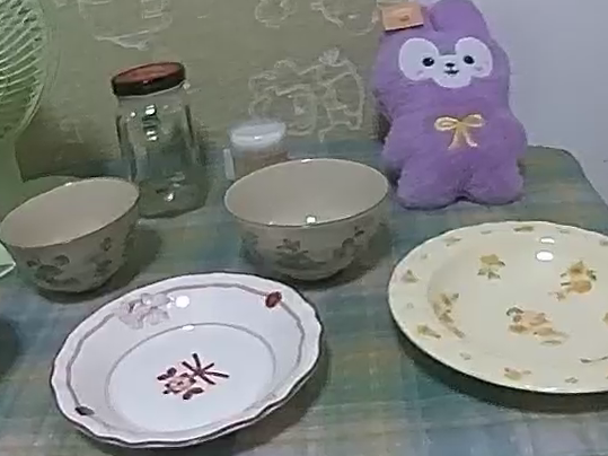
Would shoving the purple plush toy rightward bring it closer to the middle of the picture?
no
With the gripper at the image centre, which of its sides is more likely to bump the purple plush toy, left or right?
right
